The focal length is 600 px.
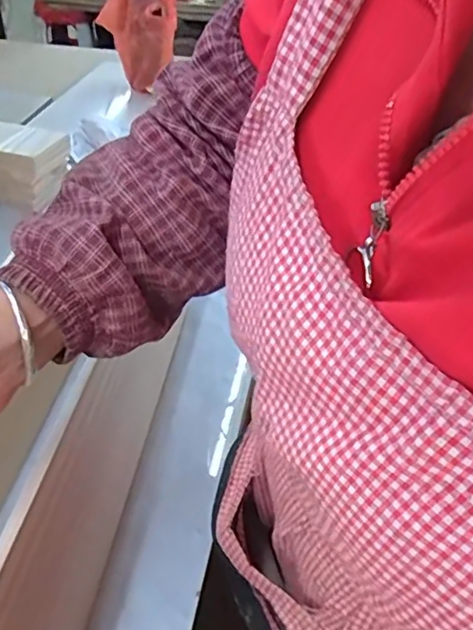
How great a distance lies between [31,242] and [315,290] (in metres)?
0.182

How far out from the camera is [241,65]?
12.50 inches

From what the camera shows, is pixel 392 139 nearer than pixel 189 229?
Yes

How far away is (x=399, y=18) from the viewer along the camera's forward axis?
203 mm

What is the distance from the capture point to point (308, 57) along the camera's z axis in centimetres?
21.4

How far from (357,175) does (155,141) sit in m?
0.178

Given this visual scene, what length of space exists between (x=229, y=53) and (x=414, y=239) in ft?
0.662

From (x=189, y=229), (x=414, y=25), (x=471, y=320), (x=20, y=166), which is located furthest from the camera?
(x=20, y=166)

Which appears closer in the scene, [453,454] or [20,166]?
[453,454]

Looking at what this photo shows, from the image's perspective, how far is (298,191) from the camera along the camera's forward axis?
8.37 inches

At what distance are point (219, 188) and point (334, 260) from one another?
0.556ft

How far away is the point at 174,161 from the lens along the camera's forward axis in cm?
35.4

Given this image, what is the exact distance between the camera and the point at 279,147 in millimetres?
229

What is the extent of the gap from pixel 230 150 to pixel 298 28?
0.422ft

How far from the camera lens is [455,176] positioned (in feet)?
0.504

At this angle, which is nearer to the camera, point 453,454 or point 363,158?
point 453,454

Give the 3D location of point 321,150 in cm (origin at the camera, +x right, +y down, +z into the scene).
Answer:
(3.1, -6.1, 21.9)

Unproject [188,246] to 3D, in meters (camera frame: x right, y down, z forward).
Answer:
(-0.028, -0.041, 0.356)

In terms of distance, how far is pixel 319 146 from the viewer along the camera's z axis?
21.9 centimetres

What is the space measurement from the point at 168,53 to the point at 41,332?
48.21 inches

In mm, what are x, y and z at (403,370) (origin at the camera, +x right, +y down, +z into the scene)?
(49, 16, 177)

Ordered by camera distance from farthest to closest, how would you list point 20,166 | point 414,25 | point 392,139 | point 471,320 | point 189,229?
point 20,166 > point 189,229 > point 414,25 > point 392,139 > point 471,320

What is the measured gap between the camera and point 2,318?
30.6 cm
